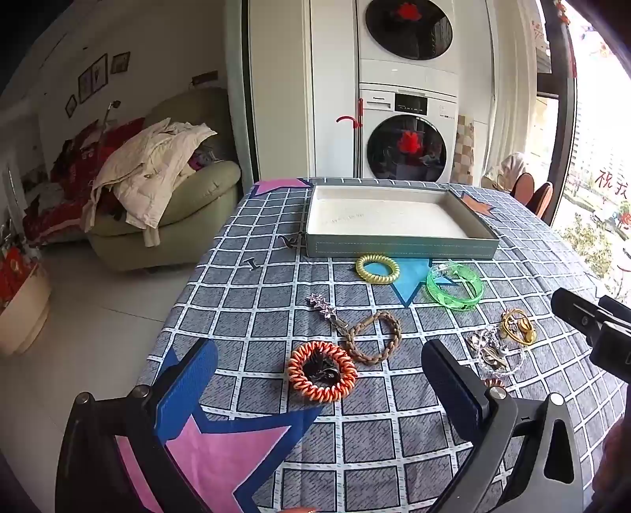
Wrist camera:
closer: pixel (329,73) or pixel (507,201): pixel (507,201)
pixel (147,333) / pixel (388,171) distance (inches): 60.9
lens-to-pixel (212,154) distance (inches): 42.5
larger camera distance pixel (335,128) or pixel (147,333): pixel (335,128)
